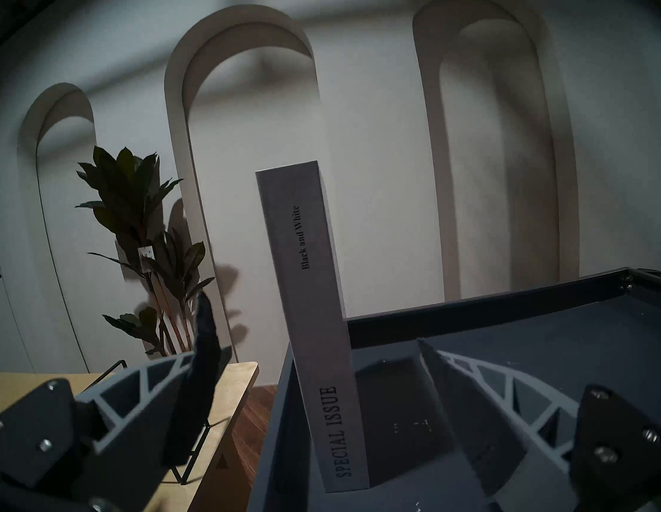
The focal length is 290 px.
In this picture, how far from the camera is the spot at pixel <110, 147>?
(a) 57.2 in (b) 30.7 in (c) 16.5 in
a
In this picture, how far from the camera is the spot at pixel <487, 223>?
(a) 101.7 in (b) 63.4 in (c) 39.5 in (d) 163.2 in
b
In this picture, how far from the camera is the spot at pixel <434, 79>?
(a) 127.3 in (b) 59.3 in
b
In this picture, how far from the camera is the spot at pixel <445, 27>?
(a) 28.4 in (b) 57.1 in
b
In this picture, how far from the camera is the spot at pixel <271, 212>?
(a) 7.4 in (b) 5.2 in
a
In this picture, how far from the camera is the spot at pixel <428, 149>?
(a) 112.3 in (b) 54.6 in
b
